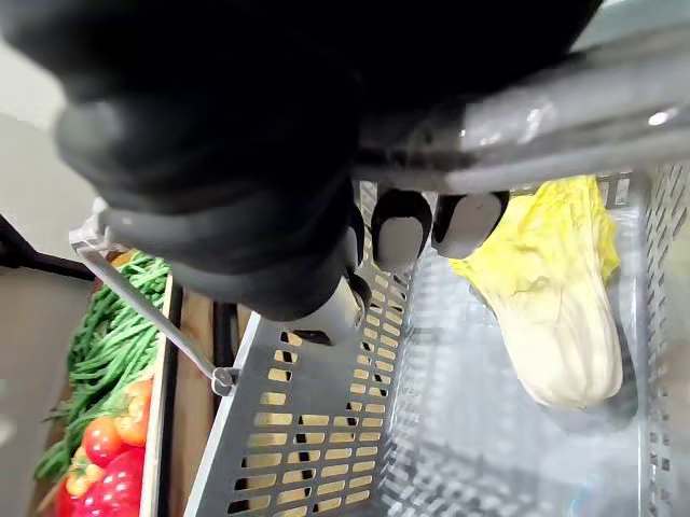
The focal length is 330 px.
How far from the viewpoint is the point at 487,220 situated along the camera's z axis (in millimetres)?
100

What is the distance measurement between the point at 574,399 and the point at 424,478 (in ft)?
0.492

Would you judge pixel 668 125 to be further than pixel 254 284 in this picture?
No

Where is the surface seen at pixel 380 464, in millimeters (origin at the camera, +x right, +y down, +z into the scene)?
(41, 183, 308)

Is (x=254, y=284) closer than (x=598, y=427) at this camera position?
Yes

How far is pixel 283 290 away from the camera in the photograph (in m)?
0.074

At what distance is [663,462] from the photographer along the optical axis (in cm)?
17.7

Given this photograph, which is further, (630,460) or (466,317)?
(466,317)

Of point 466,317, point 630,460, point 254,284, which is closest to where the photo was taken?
point 254,284

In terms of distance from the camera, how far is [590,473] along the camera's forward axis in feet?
0.717

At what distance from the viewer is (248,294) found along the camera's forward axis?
7.3cm

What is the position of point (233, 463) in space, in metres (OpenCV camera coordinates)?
(-0.059, 0.111, 0.187)

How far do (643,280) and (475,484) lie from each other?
0.198m

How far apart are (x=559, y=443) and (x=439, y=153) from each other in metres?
0.269

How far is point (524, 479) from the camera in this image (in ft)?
0.793

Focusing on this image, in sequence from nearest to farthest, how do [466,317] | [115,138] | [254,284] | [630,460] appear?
[115,138]
[254,284]
[630,460]
[466,317]

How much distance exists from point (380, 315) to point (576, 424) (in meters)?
0.166

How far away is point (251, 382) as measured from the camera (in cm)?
19.7

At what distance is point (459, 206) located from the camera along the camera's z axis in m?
0.094

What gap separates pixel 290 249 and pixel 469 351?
28.0 cm

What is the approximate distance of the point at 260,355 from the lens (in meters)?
0.203

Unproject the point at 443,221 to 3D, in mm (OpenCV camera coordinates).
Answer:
(33, -15, 101)

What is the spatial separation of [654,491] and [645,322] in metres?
0.105
